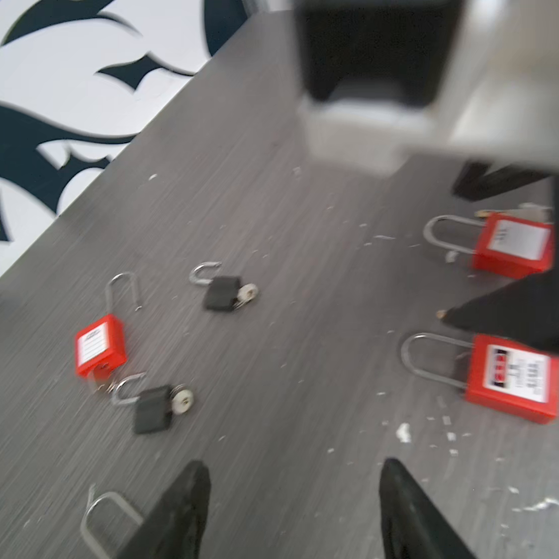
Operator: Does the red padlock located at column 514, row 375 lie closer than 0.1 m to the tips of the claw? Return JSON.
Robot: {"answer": false}
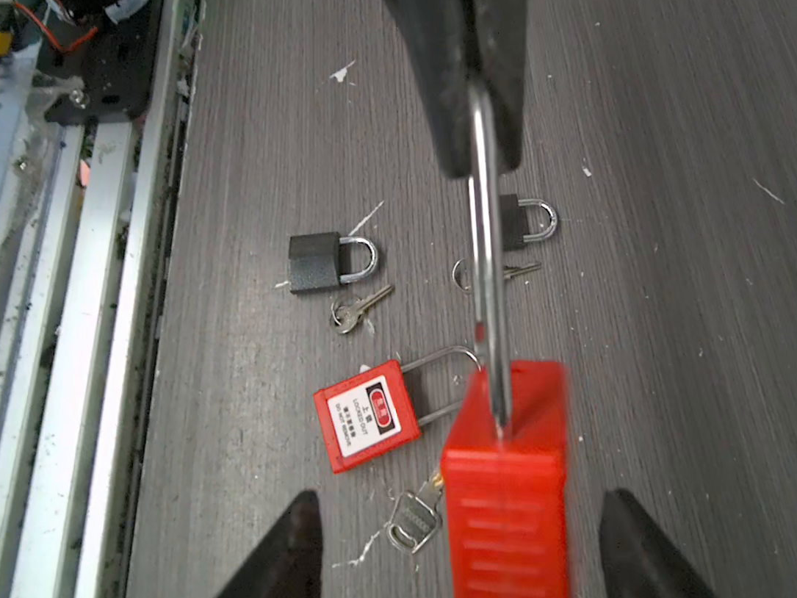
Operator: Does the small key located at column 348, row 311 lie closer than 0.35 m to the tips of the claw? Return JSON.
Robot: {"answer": true}
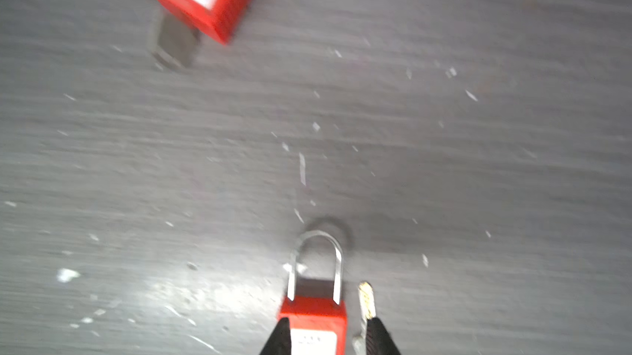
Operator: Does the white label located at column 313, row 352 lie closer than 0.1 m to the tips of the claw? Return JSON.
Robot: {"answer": true}
